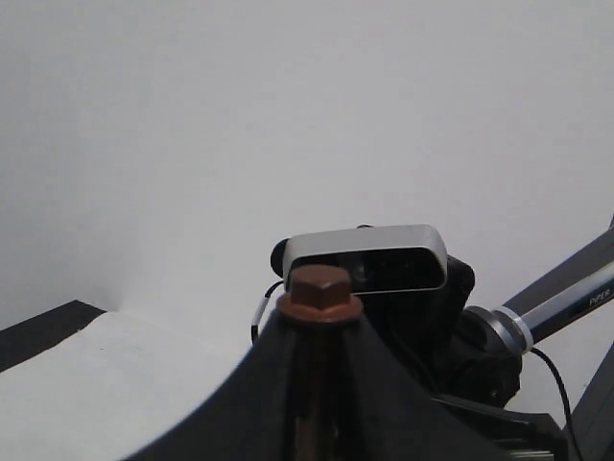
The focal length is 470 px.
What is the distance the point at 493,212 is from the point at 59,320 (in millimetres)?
693

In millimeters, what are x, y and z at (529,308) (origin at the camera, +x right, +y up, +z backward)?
(165, -73, -355)

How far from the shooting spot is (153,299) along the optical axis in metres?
0.832

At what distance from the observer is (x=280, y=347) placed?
9.4cm

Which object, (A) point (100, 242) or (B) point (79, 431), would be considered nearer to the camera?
(B) point (79, 431)

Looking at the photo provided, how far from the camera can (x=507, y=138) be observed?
0.634m

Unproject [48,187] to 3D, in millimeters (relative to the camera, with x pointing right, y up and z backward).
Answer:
(-450, 39, -829)

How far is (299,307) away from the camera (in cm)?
10.7

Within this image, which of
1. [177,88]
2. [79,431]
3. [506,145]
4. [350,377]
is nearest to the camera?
[350,377]

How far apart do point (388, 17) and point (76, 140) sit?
53.9cm

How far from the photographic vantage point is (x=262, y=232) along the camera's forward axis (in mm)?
756

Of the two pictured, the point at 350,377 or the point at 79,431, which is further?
the point at 79,431

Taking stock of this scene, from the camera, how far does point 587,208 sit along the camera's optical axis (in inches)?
24.76

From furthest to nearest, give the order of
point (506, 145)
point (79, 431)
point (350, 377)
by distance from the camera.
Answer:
point (506, 145) > point (79, 431) > point (350, 377)

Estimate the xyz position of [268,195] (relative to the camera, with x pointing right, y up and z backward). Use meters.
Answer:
(-0.062, 0.023, -0.740)

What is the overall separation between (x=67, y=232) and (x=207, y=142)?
31.7 cm

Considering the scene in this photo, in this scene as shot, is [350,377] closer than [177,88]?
Yes

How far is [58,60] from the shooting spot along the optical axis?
2.547 feet

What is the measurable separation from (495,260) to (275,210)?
0.331 m

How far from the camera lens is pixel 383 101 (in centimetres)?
66.4

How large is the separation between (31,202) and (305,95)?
1.738 feet

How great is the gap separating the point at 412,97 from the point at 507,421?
0.527 m

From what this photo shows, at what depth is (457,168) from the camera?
2.165 ft
